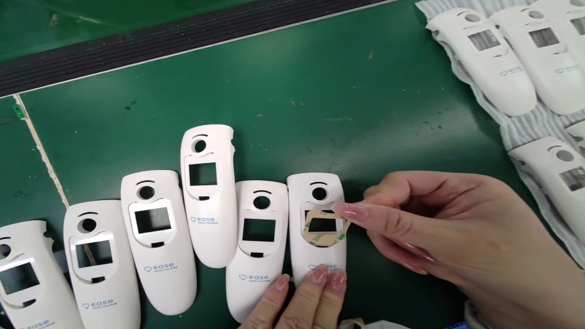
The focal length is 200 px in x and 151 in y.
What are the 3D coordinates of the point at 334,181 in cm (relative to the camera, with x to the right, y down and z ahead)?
(3.1, 1.8, 16.5)

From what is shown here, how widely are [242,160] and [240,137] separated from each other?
0.083 ft

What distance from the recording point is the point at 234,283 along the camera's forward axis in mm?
124

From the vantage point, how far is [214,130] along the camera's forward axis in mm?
130

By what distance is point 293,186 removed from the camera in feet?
0.51

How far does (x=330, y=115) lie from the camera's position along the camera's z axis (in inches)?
7.23

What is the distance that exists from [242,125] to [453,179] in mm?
143

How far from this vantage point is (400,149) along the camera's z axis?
0.20 meters

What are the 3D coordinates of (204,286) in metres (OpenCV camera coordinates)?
(-0.065, 0.123, 0.129)

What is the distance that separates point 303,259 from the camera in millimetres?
147

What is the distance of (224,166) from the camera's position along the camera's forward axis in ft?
0.41

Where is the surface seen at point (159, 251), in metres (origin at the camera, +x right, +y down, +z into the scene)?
(-0.089, 0.079, 0.111)

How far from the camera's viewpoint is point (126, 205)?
4.35 inches

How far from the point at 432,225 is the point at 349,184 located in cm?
6.9

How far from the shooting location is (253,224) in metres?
0.14
